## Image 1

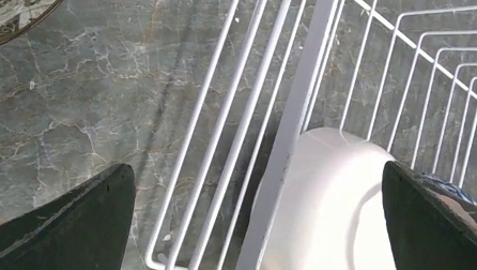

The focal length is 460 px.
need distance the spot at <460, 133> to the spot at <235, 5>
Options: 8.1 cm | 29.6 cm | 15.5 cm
29.6 cm
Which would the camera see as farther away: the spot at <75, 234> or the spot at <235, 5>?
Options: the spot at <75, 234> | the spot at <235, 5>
the spot at <235, 5>
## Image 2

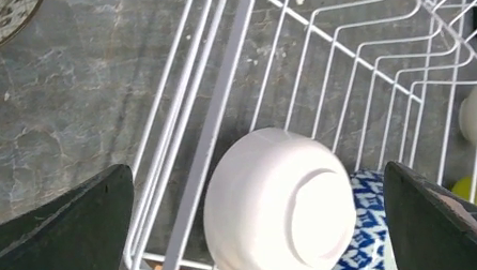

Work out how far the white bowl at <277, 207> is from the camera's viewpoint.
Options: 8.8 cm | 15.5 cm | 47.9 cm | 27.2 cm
27.2 cm
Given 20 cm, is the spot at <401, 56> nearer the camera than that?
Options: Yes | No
No
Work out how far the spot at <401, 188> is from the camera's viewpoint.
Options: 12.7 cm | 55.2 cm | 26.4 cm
12.7 cm
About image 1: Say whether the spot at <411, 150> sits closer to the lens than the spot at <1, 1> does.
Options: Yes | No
No
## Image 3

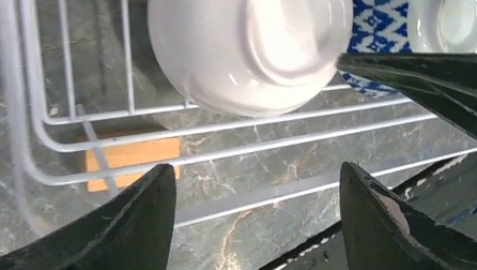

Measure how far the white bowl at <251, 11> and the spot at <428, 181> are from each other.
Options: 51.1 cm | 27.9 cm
27.9 cm
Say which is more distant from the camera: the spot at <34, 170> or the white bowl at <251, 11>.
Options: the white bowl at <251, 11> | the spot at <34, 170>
the spot at <34, 170>
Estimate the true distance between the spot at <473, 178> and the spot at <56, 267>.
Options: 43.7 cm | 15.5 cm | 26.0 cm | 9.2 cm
43.7 cm
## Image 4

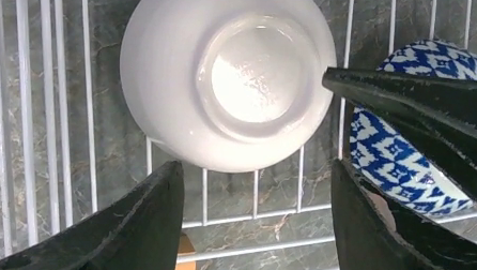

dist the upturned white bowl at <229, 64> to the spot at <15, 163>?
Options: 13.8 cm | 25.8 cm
13.8 cm
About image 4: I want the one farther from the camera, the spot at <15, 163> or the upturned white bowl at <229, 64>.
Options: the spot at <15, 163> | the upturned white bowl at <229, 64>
the spot at <15, 163>
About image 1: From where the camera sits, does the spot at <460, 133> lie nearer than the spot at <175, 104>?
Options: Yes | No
No
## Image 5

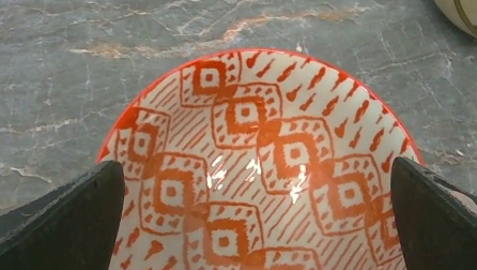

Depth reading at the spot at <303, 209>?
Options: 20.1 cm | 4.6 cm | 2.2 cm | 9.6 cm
20.1 cm
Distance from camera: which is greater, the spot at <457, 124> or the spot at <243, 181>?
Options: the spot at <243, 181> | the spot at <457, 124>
the spot at <457, 124>
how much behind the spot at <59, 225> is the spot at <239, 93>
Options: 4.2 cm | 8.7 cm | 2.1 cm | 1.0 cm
8.7 cm
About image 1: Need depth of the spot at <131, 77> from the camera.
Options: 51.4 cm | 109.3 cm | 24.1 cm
24.1 cm
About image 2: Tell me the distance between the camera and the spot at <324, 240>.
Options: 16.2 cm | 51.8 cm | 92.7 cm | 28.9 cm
28.9 cm
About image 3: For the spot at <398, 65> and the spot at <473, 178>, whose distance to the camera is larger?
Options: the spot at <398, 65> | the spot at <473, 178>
the spot at <473, 178>
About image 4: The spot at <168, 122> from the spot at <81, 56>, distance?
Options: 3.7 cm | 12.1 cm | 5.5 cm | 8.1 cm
8.1 cm
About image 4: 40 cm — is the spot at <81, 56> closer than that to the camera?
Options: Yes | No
Yes
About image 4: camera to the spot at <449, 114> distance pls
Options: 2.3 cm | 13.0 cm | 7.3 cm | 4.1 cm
13.0 cm
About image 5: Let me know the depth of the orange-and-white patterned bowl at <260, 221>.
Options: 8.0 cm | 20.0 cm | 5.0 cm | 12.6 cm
20.0 cm
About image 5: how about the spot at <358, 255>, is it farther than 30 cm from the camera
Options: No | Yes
No
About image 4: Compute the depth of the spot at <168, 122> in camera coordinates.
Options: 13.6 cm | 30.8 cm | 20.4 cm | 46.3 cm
20.4 cm
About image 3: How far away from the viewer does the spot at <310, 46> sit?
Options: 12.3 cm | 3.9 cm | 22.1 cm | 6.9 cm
22.1 cm
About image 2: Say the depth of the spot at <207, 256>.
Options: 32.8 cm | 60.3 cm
32.8 cm
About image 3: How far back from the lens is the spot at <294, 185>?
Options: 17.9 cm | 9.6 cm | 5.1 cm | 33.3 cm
33.3 cm
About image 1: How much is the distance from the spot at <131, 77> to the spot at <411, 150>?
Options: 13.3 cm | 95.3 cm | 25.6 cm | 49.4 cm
25.6 cm
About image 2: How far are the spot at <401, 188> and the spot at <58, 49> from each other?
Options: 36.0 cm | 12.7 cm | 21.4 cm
21.4 cm
